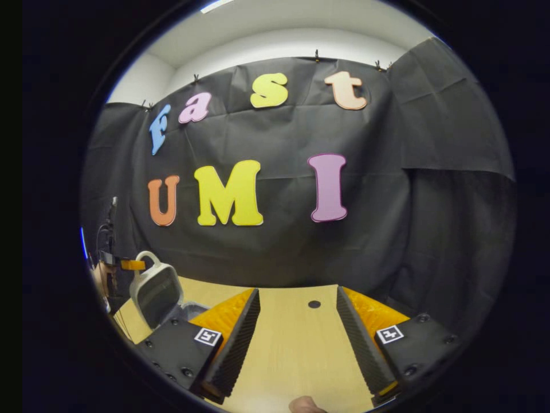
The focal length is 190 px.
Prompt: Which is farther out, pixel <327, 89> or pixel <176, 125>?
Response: The farther one is pixel <176, 125>.

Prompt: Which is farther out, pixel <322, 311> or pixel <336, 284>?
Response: The farther one is pixel <336, 284>.

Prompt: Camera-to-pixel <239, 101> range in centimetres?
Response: Pixel <239, 101> sits about 74.4 cm away.

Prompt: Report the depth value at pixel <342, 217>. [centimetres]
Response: Looks like 71.8 cm.

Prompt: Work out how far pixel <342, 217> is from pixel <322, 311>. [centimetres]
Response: Roughly 43.8 cm.

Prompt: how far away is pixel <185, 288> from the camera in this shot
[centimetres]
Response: Around 81.5 cm.

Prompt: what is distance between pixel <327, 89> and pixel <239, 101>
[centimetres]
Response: Around 40.8 cm.

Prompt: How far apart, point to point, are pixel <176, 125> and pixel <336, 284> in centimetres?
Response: They're about 121.2 cm apart.

